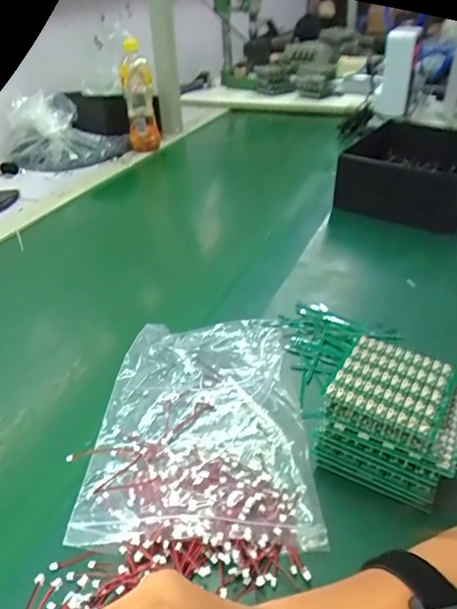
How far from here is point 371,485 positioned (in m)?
0.364

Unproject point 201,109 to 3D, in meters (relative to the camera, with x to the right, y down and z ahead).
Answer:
(-0.086, -0.608, 1.520)

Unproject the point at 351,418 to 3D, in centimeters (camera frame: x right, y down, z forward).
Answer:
(8.9, 8.3, 35.4)

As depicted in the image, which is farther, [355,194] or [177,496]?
[355,194]

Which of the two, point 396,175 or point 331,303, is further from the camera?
point 396,175

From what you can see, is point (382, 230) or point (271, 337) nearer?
point (271, 337)

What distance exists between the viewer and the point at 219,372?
1.536ft

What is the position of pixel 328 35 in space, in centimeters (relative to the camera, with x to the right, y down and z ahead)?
(33.1, -89.0, 160.8)

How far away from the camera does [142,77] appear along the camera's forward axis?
103.4 centimetres

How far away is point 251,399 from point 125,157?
789 mm

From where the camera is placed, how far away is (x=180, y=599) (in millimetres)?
208

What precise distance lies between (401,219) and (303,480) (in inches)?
24.13

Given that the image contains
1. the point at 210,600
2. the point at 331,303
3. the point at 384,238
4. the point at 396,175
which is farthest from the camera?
the point at 384,238

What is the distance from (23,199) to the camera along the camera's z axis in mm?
905

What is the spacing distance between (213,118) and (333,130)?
440mm

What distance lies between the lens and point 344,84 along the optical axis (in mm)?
1227

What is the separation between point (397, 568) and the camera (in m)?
0.262

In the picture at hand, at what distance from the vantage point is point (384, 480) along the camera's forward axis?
0.355m

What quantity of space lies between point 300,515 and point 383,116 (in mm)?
1045

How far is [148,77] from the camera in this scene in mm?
1037

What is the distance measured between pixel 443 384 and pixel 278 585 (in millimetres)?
186

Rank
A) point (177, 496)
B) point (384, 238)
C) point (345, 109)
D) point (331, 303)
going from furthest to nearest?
1. point (345, 109)
2. point (384, 238)
3. point (331, 303)
4. point (177, 496)

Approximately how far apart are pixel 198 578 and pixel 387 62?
1067mm
